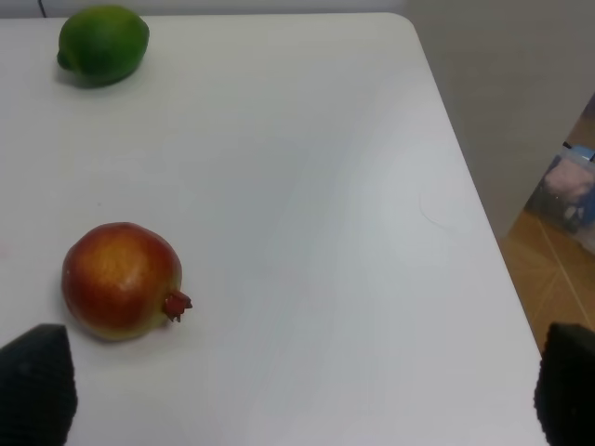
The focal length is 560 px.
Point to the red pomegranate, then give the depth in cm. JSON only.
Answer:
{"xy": [122, 279], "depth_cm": 33.8}

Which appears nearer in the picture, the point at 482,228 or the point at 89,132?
the point at 482,228

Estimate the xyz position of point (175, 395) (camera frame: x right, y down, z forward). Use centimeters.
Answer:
(-7.6, 10.6, 35.5)

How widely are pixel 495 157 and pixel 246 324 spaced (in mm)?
639

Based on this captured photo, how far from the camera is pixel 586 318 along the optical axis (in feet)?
4.246

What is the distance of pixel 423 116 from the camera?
1.694 ft

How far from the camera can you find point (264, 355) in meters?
0.370

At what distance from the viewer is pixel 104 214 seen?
0.454 metres

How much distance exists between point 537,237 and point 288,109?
3.631ft

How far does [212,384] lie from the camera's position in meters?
0.358

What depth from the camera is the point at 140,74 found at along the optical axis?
22.60 inches

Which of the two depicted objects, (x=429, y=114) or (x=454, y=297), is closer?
(x=454, y=297)

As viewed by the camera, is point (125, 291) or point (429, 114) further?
point (429, 114)

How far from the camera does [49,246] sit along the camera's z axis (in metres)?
0.435

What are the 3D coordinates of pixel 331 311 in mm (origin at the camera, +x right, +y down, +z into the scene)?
(25, 59, 389)

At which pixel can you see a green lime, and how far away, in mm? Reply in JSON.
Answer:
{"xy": [102, 44], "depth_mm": 503}

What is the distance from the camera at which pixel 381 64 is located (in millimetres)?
570

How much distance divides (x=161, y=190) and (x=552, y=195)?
1187 mm

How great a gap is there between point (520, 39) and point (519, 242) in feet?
2.673
